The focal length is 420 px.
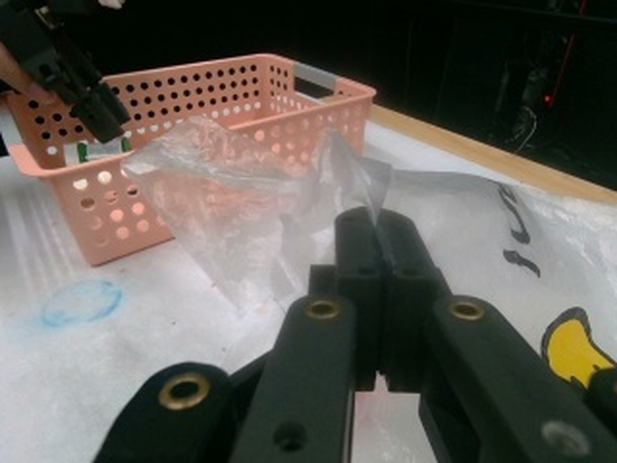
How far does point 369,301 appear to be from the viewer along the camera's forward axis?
7.9cm

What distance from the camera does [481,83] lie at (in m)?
1.520

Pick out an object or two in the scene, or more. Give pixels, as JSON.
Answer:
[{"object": "film", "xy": [238, 193]}]

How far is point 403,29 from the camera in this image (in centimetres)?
137.9

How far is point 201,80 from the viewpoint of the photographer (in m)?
0.510

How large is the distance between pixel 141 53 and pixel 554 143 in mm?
1676

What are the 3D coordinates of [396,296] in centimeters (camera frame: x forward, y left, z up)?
(7.7, -1.6, -1.2)

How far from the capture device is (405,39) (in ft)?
4.558

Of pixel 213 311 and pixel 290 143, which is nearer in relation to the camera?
pixel 213 311

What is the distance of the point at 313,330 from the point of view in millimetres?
67

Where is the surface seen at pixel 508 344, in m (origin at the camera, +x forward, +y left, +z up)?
(0.061, -0.030, -0.017)

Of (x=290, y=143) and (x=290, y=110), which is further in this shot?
(x=290, y=110)

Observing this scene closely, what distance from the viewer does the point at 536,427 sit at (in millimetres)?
46

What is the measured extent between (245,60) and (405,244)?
0.500m

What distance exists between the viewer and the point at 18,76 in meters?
0.339

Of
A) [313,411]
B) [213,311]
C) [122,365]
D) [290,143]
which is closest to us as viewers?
[313,411]

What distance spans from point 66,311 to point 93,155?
0.767ft

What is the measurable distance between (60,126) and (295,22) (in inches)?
50.39
